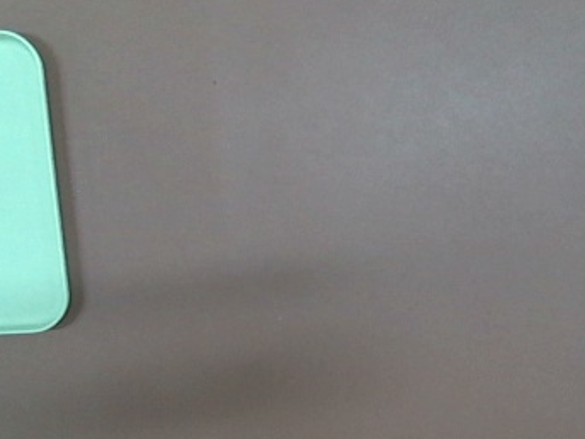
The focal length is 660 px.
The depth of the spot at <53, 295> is 610 mm.
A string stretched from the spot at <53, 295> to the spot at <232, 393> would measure 186 mm.
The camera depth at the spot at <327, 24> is 574 mm.
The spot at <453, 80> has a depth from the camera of 566 mm.
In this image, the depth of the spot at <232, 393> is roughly 602 mm.
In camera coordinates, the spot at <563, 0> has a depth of 554 mm.
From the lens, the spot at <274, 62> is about 580 mm away.
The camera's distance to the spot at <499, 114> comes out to 564 mm.
